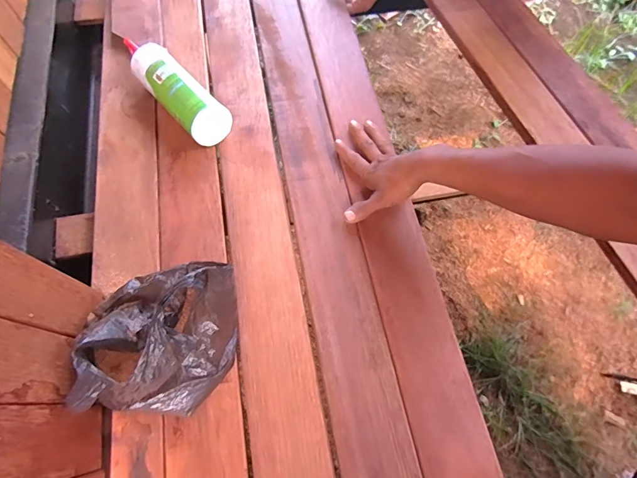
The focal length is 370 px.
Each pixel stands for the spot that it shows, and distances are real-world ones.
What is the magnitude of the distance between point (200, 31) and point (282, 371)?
61.7 centimetres

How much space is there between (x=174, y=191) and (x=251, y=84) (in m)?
0.24

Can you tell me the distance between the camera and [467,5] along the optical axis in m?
0.72

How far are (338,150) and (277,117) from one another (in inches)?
4.78

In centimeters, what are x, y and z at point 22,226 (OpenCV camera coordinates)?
(-32.7, -1.4, 40.9)

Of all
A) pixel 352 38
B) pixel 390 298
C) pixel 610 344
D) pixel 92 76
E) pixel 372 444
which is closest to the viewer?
pixel 372 444

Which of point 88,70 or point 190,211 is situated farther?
point 88,70

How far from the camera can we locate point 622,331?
121.9 cm

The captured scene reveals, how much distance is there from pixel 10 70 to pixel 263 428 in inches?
20.99

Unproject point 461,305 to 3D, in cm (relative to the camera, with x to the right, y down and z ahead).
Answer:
(49.4, 23.0, 128.2)

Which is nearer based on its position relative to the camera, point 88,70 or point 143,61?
point 143,61

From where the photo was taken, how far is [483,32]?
69.7cm

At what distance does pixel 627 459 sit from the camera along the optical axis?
1092mm

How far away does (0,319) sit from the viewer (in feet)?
0.99

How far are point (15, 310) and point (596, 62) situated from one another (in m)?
2.12

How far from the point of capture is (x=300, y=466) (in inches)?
16.32

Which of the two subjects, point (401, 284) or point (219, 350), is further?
point (401, 284)

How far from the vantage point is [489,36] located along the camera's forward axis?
694 mm

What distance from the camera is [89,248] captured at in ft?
1.73

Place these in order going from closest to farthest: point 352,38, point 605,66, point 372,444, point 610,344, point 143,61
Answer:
point 372,444 → point 143,61 → point 352,38 → point 610,344 → point 605,66

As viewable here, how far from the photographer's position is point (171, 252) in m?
0.50

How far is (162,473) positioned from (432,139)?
1.51 m

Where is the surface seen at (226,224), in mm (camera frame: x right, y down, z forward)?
(-132, -21, 532)
